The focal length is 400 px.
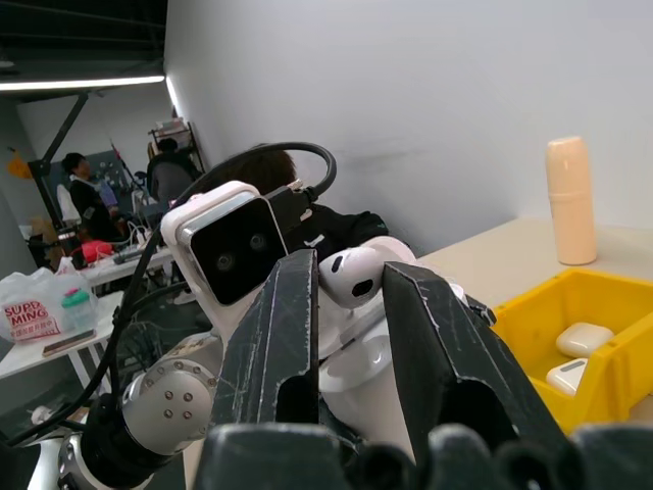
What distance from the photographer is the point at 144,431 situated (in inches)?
9.83

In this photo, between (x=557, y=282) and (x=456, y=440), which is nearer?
(x=456, y=440)

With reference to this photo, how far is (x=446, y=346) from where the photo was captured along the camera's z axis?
6.4cm

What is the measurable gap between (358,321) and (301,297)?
10.8 centimetres

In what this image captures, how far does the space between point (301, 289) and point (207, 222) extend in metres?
0.11

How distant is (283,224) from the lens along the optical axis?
0.659ft

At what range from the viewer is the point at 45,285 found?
132.9 cm

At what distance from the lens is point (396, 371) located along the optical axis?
0.287 feet

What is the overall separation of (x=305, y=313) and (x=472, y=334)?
2.8cm

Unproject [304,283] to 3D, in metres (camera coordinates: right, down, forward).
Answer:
(-0.003, 0.008, 0.077)

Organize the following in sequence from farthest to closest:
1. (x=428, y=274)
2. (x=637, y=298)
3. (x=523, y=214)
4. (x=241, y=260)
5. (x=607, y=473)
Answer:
1. (x=523, y=214)
2. (x=637, y=298)
3. (x=241, y=260)
4. (x=428, y=274)
5. (x=607, y=473)

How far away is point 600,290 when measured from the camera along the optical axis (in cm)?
40.4

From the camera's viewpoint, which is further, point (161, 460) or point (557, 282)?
point (557, 282)

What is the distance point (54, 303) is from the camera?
133.4cm

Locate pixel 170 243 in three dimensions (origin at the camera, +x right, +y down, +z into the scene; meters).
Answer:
(-0.067, 0.000, 0.178)

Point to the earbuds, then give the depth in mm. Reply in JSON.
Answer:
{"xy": [351, 276], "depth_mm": 96}

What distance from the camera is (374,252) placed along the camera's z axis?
0.331 feet

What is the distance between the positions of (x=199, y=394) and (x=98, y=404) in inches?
3.00
